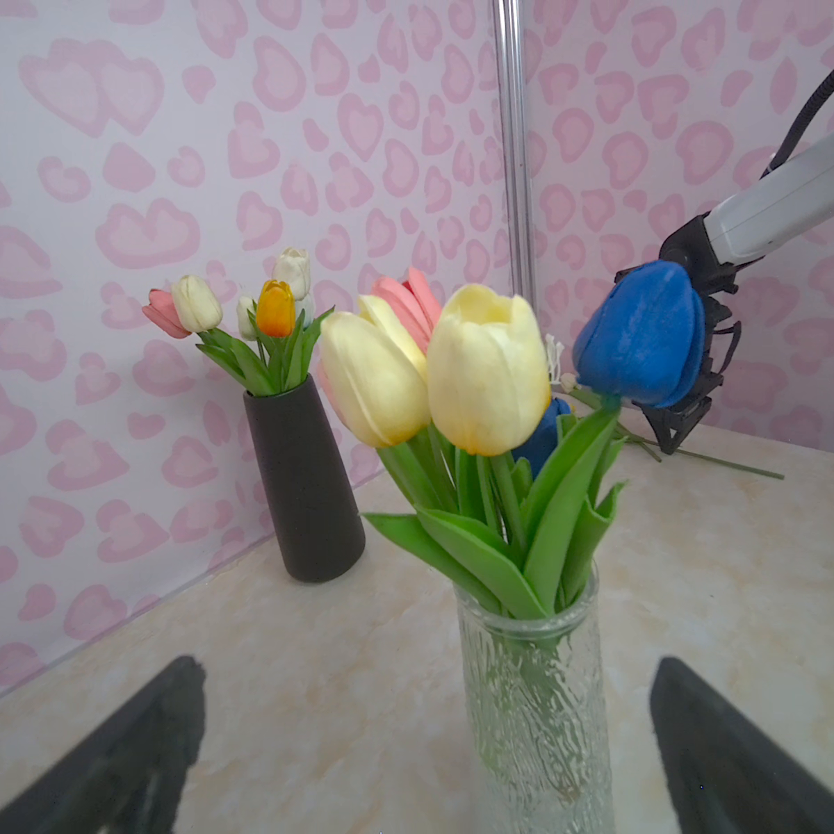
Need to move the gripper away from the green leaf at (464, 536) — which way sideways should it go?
left
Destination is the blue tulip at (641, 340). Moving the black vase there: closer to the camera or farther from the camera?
closer
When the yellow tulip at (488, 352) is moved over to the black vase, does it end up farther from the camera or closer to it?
farther
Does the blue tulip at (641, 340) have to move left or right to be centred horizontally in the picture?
left
